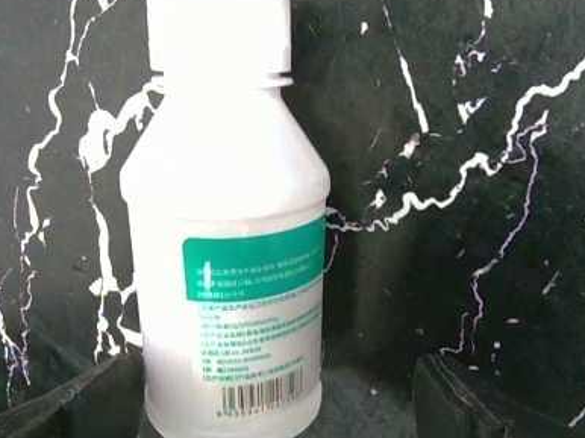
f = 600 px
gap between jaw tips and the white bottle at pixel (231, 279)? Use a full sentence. The separation between the fingertips and the white bottle at pixel (231, 279) measures 3.7 cm.
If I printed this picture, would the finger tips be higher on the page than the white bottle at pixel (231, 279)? No.
